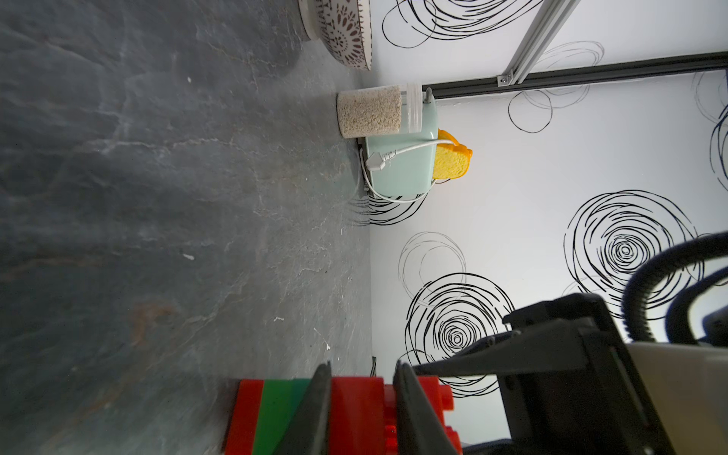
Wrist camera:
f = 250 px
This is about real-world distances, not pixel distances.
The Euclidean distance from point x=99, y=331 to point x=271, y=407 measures 7.6 cm.
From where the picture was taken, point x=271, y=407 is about 12.0 cm away.
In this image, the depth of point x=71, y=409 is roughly 6.8 cm.
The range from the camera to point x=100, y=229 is 7.6 cm.
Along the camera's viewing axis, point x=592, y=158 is 68.2 cm out.
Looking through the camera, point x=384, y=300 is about 74.1 cm away.
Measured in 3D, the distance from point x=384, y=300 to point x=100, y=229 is 70.7 cm.
